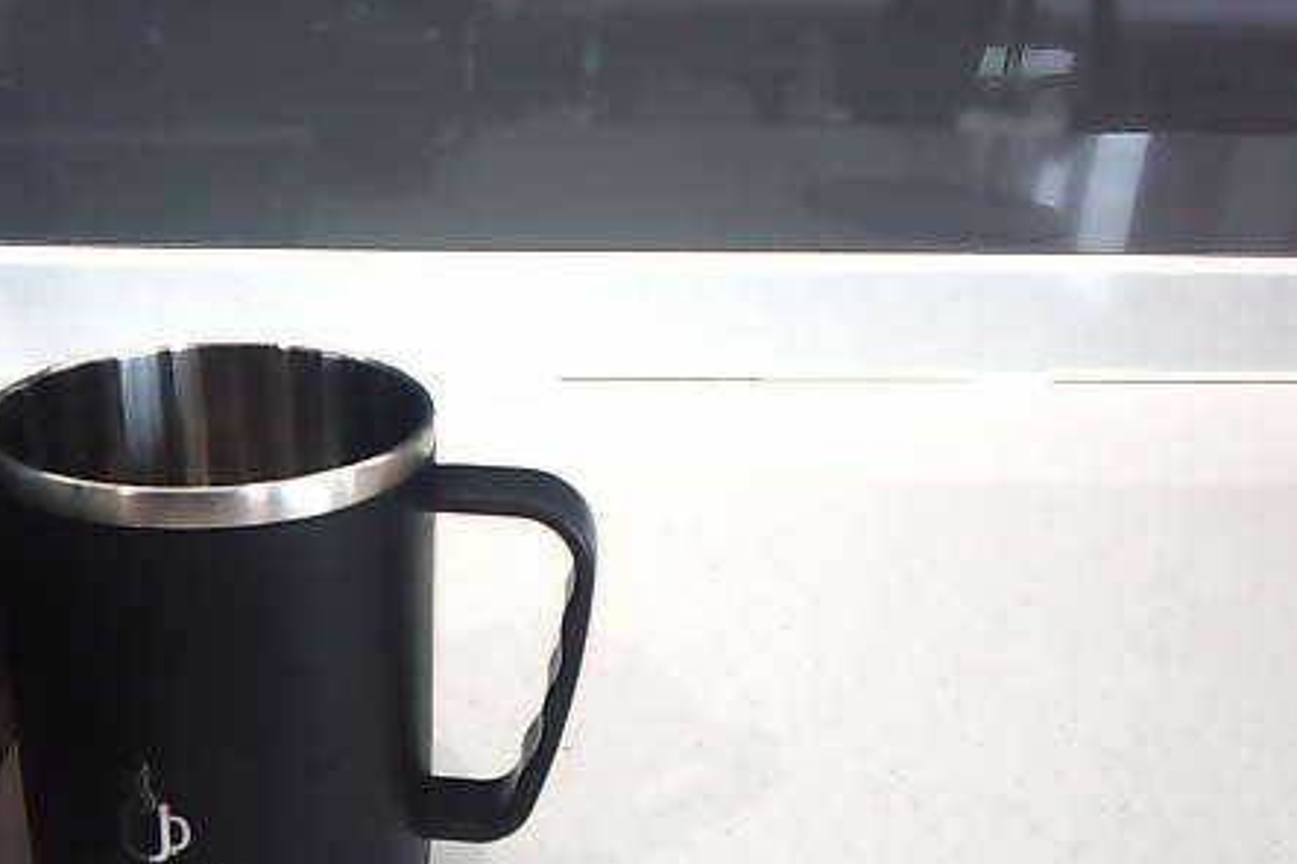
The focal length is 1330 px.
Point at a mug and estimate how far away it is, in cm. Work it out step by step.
Location: (215, 669)
Endpoints: (15, 702), (589, 622)
Size in the image = sqrt((589 - 15)^2 + (702 - 622)^2) = 580 px
Actual size ≈ 10.6 cm
Distance = focal length * actual size / size in the image = 1330 * 10.6 / 580 = 24.3 cm
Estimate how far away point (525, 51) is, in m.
0.584
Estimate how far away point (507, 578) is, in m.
0.431
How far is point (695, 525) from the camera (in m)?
0.472
